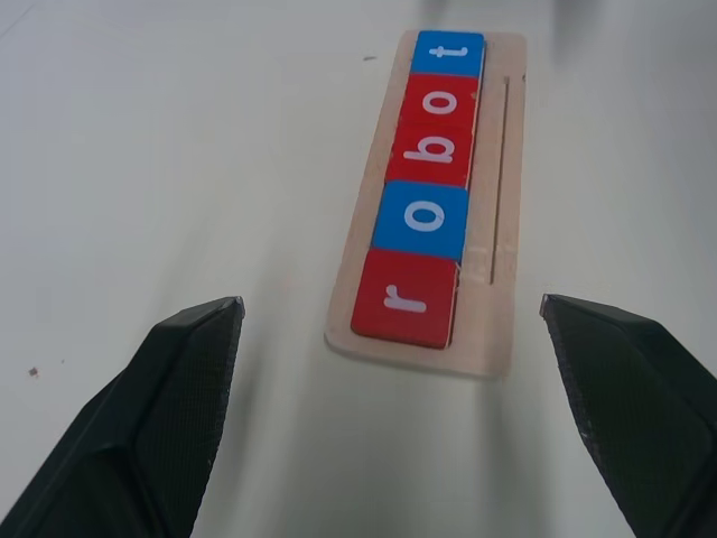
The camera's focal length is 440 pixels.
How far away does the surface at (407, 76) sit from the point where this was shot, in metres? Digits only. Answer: 0.185
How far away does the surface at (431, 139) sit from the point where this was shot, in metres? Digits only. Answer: 0.157
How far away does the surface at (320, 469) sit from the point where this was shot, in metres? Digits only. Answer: 0.118
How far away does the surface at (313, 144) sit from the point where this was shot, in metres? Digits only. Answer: 0.178
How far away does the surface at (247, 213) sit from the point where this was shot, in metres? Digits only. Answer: 0.164
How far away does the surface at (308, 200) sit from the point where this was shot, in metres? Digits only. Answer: 0.164
